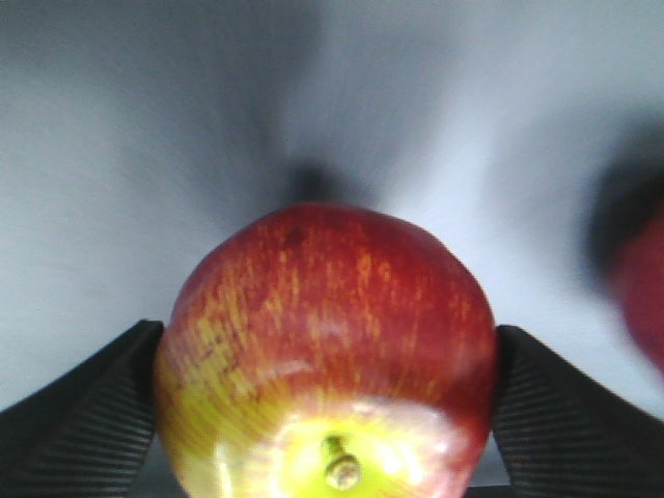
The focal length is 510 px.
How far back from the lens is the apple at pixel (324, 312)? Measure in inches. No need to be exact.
The depth is 4 inches.
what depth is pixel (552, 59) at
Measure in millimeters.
Around 182 millimeters.
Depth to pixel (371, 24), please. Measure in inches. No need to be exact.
Roughly 7 inches.
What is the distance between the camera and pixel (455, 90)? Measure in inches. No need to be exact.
Looks like 7 inches.
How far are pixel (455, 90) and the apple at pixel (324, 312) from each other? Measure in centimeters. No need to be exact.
Estimated: 12 centimeters.
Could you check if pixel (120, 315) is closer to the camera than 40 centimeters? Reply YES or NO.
YES
